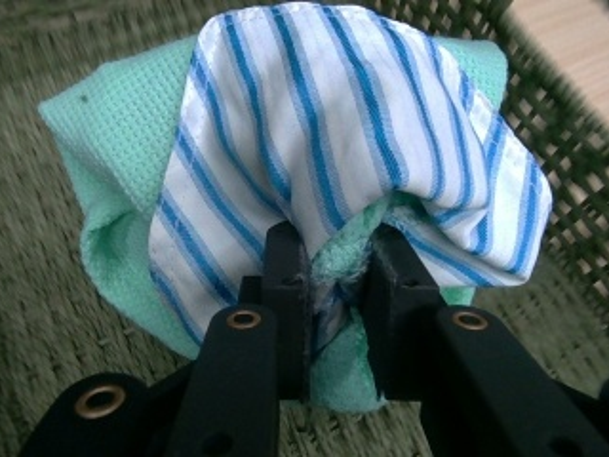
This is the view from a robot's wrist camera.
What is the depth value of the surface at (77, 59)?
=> 23.9 cm
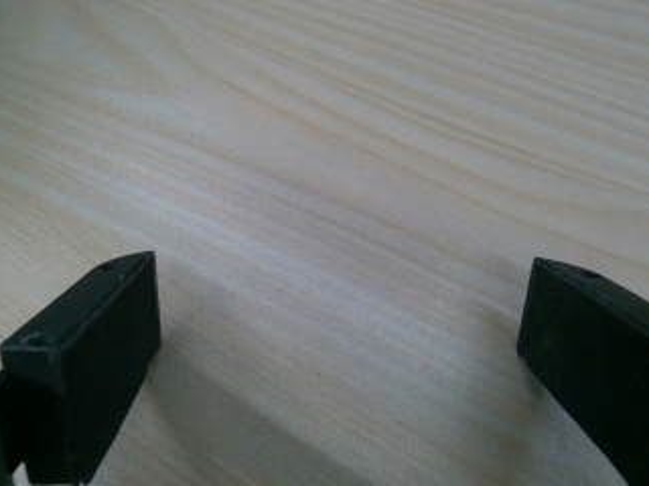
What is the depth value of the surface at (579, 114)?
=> 14.2 cm
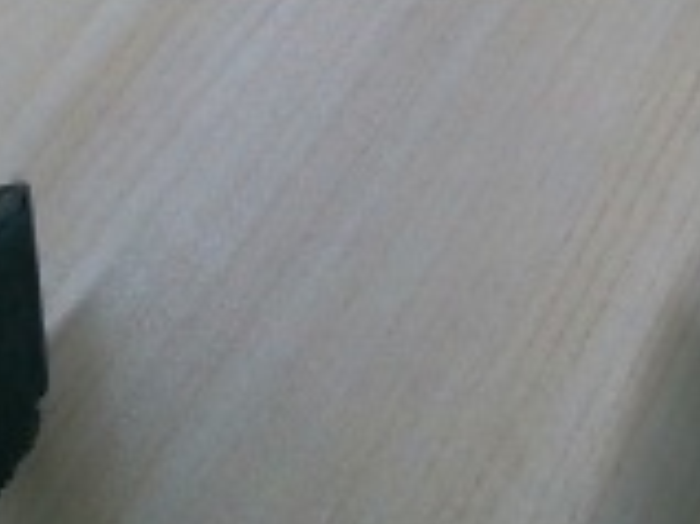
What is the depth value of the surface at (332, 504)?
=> 10.0 cm
